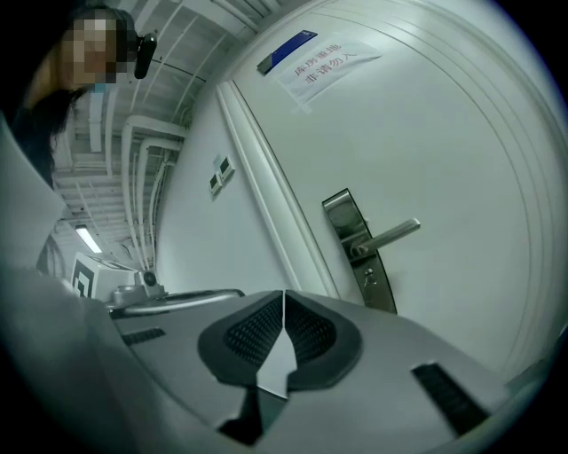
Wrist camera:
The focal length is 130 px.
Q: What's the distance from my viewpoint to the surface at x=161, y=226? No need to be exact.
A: 171 cm.
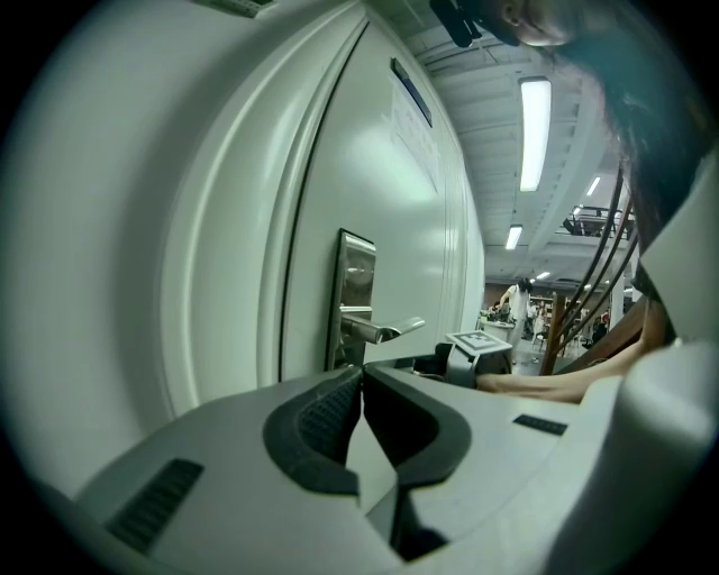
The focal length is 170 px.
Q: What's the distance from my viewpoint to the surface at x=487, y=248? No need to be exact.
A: 324 cm.
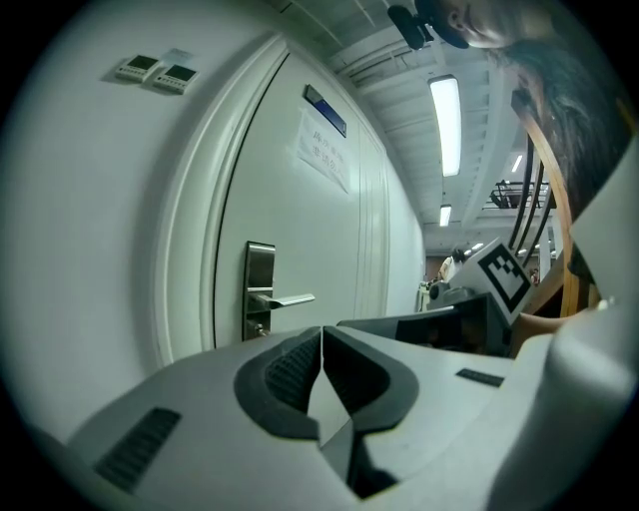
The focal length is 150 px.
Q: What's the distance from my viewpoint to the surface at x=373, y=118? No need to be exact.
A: 108 cm.
